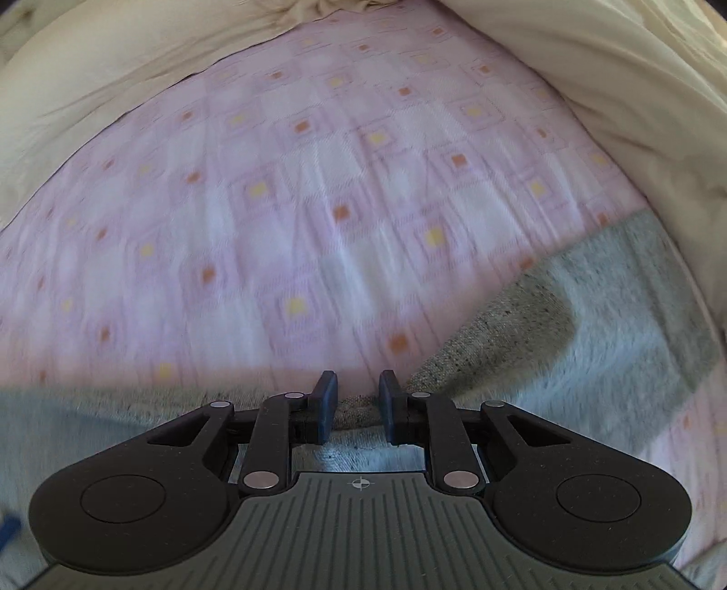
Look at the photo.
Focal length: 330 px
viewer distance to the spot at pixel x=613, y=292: 15.9 centimetres
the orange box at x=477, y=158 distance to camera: Not visible
